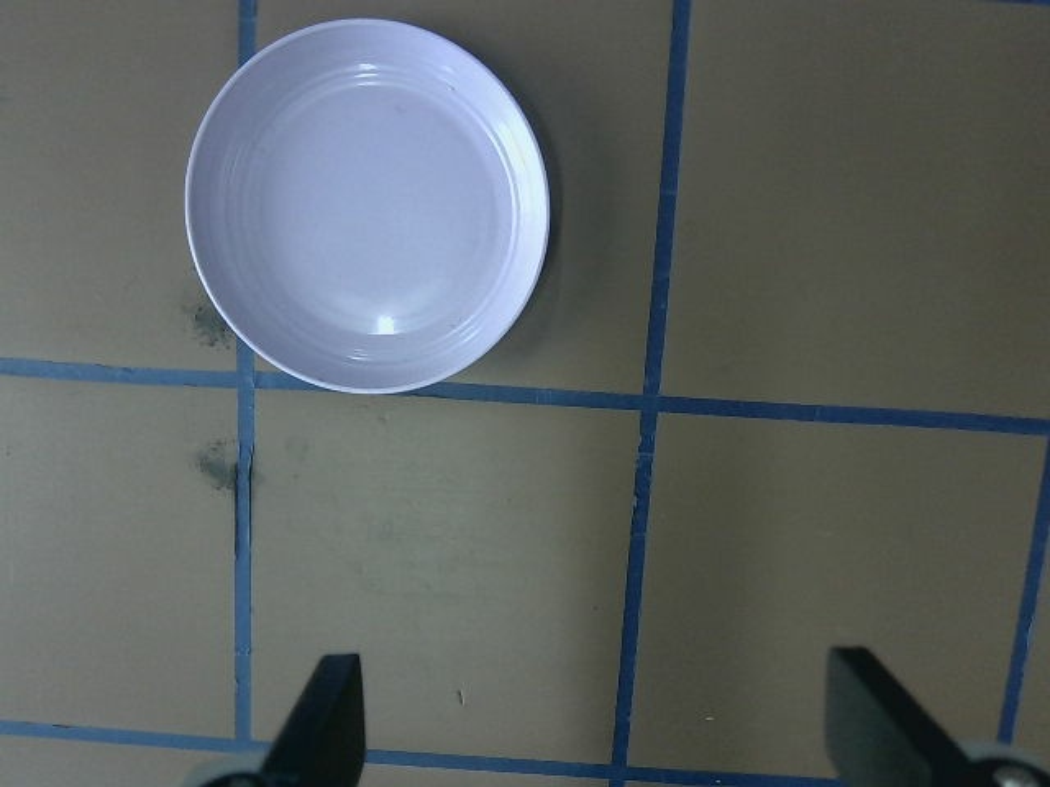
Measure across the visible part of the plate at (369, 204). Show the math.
Physical span ≈ 19.7 cm
Opposite edges: (186, 206), (548, 206)
Span in pixels = 548 − 186 = 362 px
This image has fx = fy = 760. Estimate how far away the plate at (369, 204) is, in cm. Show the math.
Depth = focal length × physical span / span in pixels = 760 × 19.7 / 362 = 41.4 cm
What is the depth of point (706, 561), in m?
0.46
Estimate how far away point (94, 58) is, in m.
0.43
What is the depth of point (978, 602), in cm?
46.0
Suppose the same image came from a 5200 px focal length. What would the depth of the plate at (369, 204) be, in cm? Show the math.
Depth = focal length × physical span / span in pixels = 5200 × 19.7 / 362 = 283.0 cm
